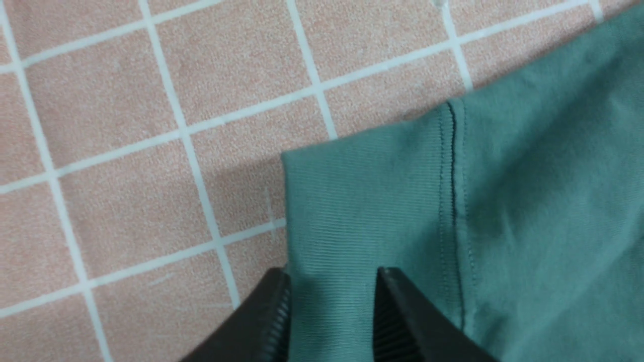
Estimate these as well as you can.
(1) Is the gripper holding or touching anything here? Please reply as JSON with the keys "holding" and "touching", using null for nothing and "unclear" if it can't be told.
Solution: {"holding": null, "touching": "unclear"}
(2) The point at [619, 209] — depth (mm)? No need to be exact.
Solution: 137 mm
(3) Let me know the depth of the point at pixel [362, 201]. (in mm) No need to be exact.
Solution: 134 mm
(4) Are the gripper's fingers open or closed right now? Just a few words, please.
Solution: Open, with a gap between them
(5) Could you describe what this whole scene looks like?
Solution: A piece of dark green fabric with a stitched seam lies across a pinkish-beige surface marked with a grid of pale lines. The tips of two dark gripper fingers reach in from the bottom edge, over or beside the fabric.
